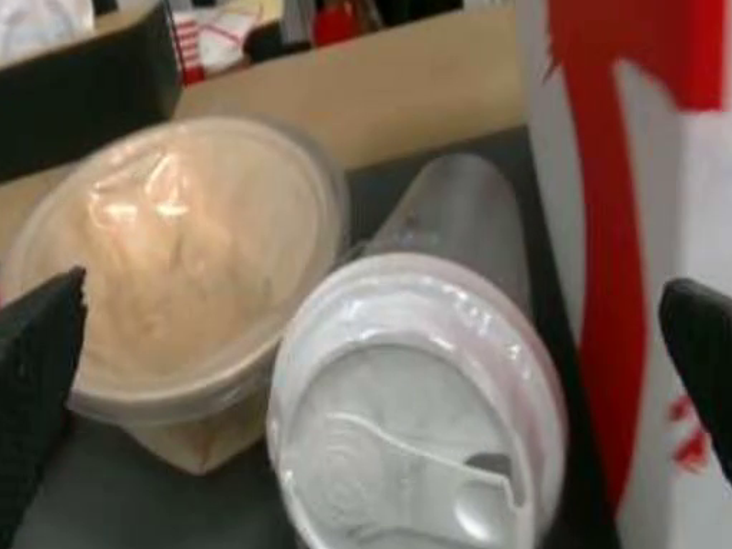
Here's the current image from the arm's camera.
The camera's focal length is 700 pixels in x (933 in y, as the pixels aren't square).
In terms of distance from the camera, does point [344, 135] exceed point [417, 250]? Return a boolean.
True
Guess how far point [476, 284] is from the lens. Give it in inches. Round it. Leave out the unit.
8
In this picture, how far from the camera is point [446, 293] (inches)? Round it. Leave out the unit.
7
Which is more close to camera, point [550, 410] or point [686, 273]?
point [686, 273]
Could you estimate how far point [600, 389] is from the camera (inches)? Round it. Leave out the unit.
9
If you stretched a string from point [344, 135] straight to point [550, 410], how long would it be (inches)? Round it. Leave out the unit.
14
